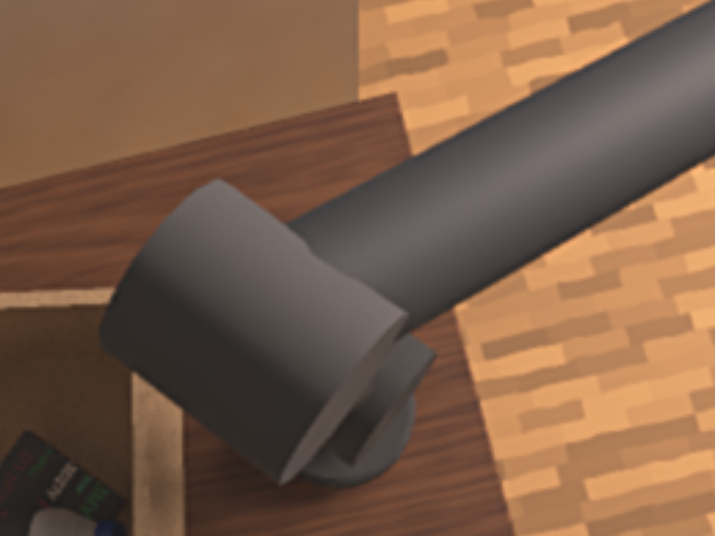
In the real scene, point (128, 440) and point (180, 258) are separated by 0.510 metres, point to point.
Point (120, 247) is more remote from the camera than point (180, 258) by 0.522 metres.
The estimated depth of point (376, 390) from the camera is 0.764 metres.
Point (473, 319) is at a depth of 1.890 metres.
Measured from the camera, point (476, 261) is 0.558 metres away.
